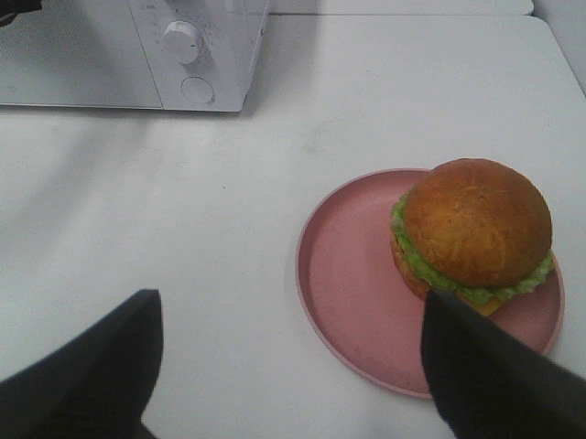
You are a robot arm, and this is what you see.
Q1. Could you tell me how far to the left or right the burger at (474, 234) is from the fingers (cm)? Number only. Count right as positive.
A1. 12.5

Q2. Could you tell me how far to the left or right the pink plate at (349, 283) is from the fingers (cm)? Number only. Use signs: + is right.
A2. 5.2

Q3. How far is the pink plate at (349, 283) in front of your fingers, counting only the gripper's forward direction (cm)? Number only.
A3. 23.6

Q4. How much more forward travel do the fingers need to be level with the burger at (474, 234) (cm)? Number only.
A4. 17.6

